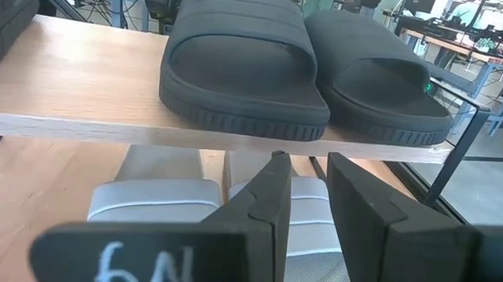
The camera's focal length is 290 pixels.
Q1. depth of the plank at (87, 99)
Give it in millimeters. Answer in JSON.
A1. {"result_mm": 149}

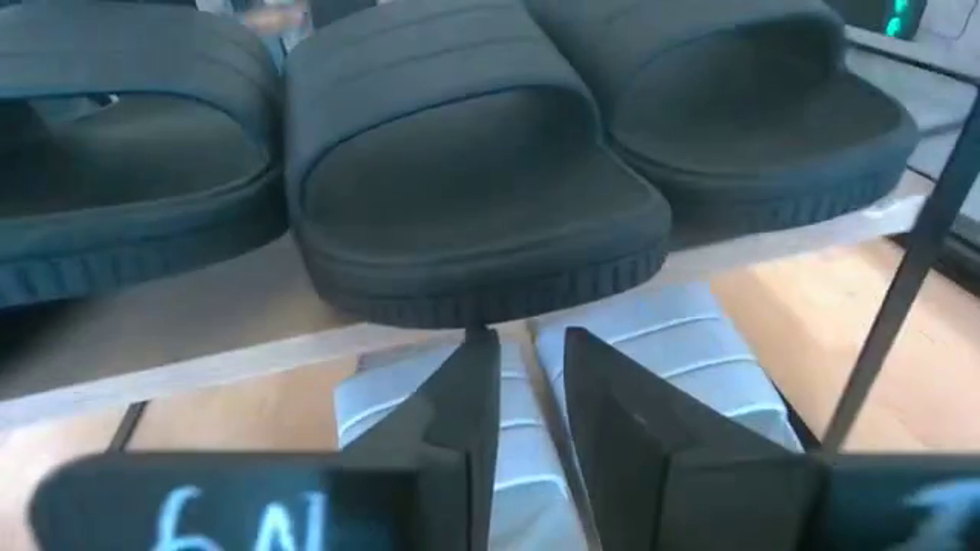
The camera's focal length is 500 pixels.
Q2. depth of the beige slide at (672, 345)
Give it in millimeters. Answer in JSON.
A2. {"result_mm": 228}

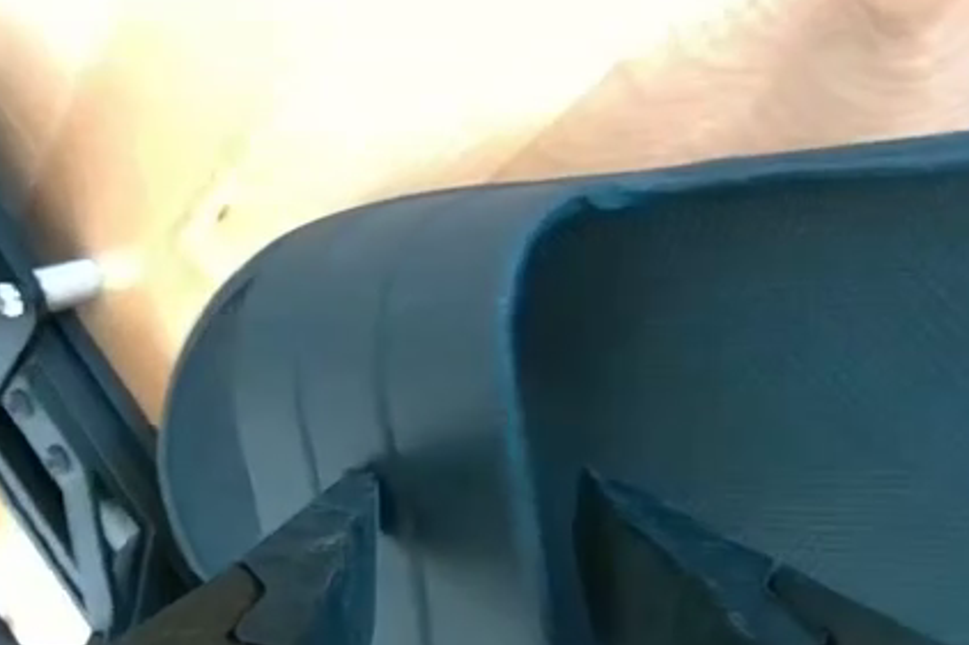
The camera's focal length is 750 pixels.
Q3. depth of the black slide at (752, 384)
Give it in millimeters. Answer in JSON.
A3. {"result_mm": 121}

